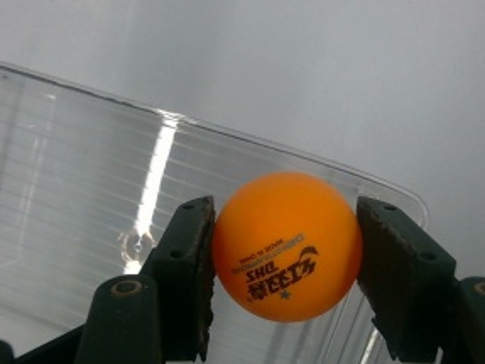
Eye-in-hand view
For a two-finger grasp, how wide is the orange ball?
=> ~1.3 inches.
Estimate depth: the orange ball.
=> ~3.0 inches.
